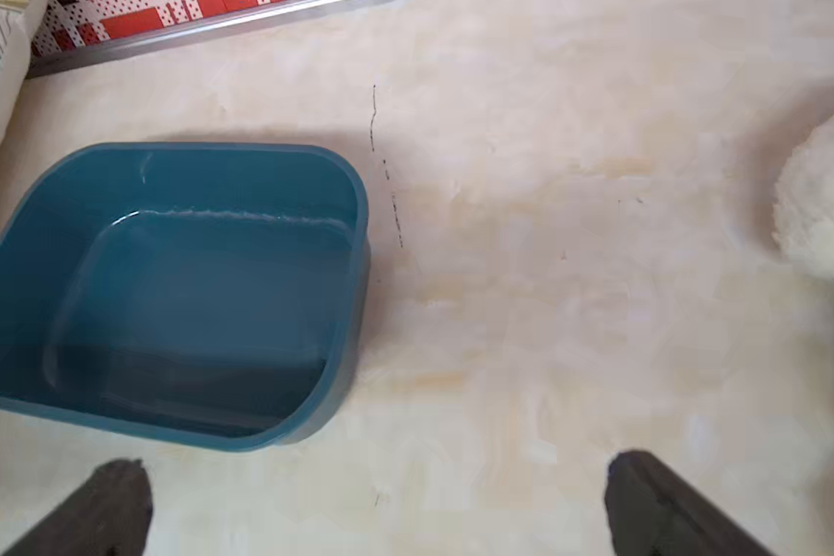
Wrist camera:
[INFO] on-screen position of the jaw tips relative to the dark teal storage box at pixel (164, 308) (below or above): below
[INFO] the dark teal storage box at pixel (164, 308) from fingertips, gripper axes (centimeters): left: 14.9 / down: 12.3 / forward: 21.9
